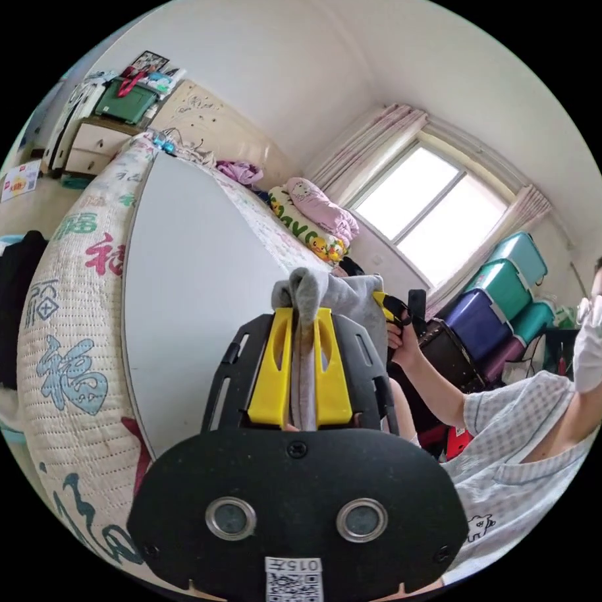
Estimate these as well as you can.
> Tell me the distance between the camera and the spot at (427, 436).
Approximately 0.83 meters.
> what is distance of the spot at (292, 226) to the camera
Approximately 1.54 meters.
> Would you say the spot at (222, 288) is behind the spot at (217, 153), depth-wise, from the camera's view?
nope
